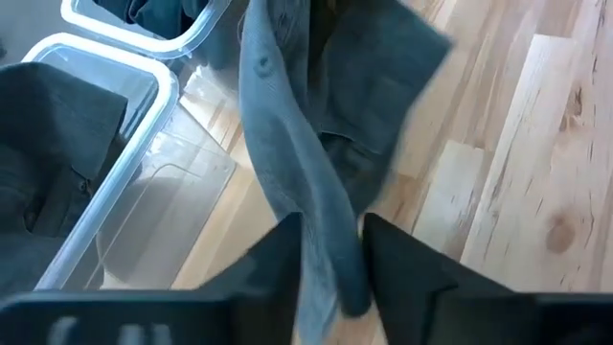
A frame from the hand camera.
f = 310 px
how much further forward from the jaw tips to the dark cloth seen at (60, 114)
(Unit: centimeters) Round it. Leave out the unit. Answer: 16
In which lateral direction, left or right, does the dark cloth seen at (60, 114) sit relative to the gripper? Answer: left
